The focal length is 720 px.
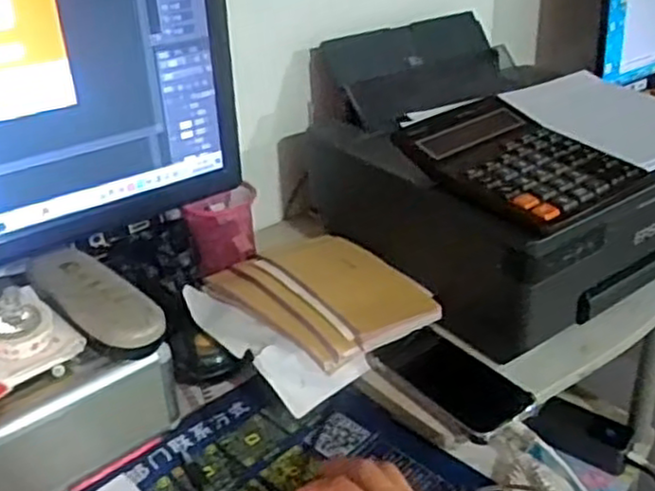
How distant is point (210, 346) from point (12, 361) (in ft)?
0.616

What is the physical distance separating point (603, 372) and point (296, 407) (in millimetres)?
598

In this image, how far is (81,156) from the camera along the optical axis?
61.5 centimetres

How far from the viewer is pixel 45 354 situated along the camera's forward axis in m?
0.602

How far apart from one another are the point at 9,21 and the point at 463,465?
49.7 centimetres

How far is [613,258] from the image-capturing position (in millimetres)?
675

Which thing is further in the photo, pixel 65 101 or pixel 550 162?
pixel 550 162

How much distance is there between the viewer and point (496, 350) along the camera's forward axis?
2.258 feet

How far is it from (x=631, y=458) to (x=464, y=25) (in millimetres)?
650

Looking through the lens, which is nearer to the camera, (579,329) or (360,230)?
(579,329)

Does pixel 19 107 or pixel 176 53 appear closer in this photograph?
pixel 19 107

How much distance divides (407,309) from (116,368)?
0.969 ft

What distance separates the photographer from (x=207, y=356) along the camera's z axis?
72.5 cm

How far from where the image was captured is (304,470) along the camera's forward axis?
0.623 m

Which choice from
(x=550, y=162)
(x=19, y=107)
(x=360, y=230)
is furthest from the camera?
(x=360, y=230)

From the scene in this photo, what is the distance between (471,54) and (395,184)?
1.207ft

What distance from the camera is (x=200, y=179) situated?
67.7 cm

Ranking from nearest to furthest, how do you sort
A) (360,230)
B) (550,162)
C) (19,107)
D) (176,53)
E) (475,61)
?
(19,107) → (176,53) → (550,162) → (360,230) → (475,61)

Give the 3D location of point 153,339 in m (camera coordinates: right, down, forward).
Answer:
(-0.143, 0.077, 0.604)

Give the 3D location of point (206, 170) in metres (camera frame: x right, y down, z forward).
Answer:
(-0.112, -0.070, 0.673)

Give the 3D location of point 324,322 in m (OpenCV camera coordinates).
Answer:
(-0.002, 0.074, 0.694)

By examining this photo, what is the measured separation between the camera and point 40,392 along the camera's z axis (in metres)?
0.585

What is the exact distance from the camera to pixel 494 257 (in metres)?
0.630
